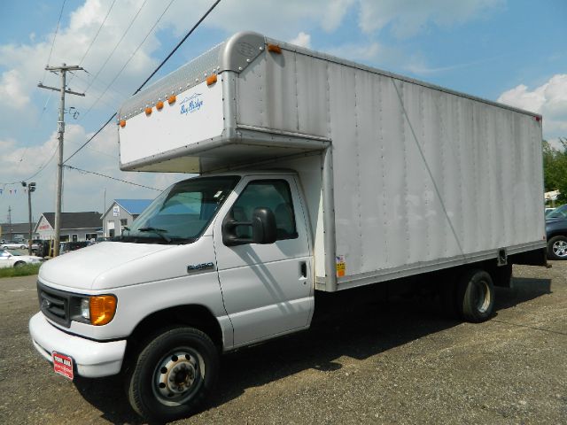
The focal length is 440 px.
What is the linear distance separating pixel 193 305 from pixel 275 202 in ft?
4.33

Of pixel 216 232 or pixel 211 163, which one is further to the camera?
pixel 211 163

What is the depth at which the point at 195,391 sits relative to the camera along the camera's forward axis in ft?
12.2

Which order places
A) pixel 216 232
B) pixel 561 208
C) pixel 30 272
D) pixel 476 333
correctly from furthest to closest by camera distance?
pixel 30 272, pixel 561 208, pixel 476 333, pixel 216 232

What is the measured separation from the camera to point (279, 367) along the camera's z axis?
4.84 meters

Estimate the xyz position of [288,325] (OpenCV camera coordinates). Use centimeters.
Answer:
(5, 111, 433)

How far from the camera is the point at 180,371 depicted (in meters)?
3.65

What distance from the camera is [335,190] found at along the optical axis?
4469mm

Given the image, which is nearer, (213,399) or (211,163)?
(213,399)

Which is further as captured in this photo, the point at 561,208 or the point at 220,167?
the point at 561,208

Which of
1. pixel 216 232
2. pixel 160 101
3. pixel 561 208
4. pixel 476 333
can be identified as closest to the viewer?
pixel 216 232

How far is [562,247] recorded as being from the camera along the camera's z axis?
12.7 meters

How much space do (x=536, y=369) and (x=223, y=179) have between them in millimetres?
3724

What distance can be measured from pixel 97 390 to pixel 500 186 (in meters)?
6.13

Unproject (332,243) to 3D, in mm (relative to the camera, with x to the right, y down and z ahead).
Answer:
(490, 313, 4387)

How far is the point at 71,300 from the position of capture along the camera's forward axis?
3453 millimetres

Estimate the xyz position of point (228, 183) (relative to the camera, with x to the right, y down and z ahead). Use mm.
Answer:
(-535, -278, 4254)

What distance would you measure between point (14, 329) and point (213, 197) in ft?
16.3

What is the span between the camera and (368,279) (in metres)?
4.75

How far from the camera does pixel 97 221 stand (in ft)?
248

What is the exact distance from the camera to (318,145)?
434 cm

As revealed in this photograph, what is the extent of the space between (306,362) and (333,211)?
1.78m

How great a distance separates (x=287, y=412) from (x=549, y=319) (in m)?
4.72
